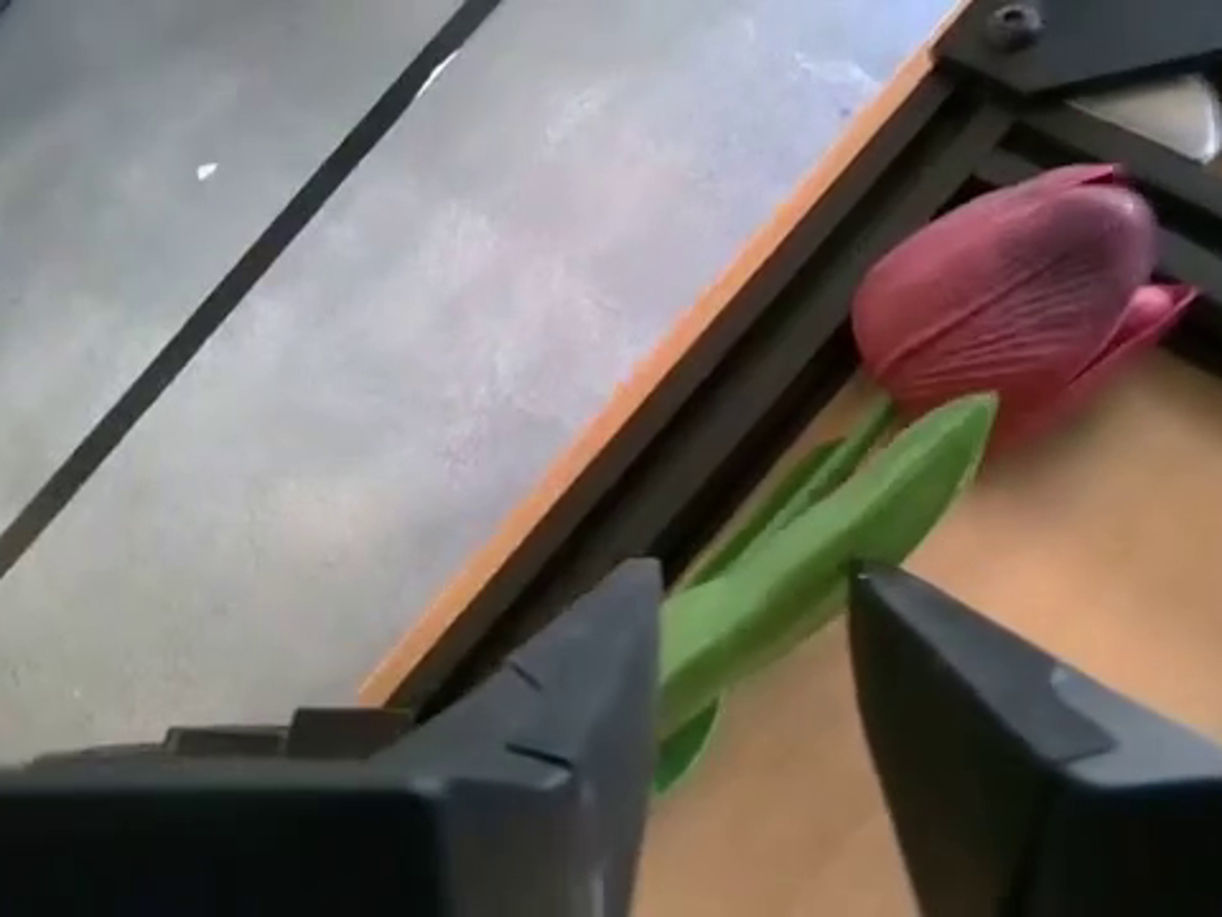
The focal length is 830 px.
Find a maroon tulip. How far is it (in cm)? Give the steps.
Pixel: (1009, 306)
Opposite edges: (889, 394), (1151, 213)
Size in the image = sqrt((1151 - 889)^2 + (394 - 213)^2) = 318 px
Real size: about 5.0 cm
Depth = focal length * real size / size in the image = 830 * 5.0 / 318 = 13.1 cm
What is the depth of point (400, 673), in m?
0.150
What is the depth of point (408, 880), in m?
0.037
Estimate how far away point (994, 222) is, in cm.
13.7
